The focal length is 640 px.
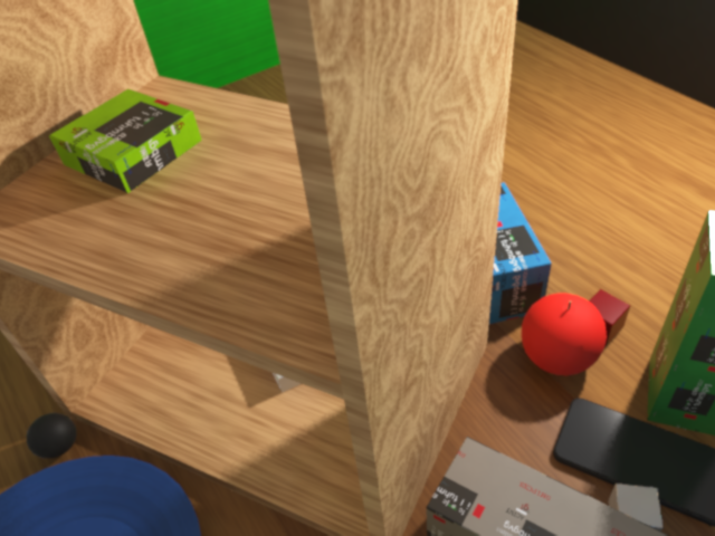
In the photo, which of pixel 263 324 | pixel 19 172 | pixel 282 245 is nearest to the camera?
pixel 263 324

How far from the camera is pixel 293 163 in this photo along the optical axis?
1.589 ft

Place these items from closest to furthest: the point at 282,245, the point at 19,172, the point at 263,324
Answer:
the point at 263,324 → the point at 282,245 → the point at 19,172

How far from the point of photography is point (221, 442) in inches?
22.78

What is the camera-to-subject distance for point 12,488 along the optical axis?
1.829ft

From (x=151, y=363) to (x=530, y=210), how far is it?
46.8cm

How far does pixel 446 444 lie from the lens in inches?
22.44

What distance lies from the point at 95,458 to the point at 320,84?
47.6 cm

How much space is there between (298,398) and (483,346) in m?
0.18

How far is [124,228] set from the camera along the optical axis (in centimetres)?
44.7

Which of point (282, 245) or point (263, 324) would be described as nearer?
point (263, 324)

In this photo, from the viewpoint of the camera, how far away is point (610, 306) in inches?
24.40

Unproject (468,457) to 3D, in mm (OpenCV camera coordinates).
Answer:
(85, 144, 483)

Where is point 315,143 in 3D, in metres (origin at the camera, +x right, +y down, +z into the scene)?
(-0.015, -0.044, 0.227)

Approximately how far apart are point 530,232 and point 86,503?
0.47 metres

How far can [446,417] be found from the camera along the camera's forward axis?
551mm

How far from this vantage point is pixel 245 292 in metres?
0.40

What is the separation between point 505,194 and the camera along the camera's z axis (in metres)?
0.69

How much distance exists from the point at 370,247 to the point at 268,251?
14.8cm

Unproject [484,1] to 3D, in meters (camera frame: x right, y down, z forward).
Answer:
(0.067, -0.141, 0.335)

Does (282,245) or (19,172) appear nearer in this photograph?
(282,245)

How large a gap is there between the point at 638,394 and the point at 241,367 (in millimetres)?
381
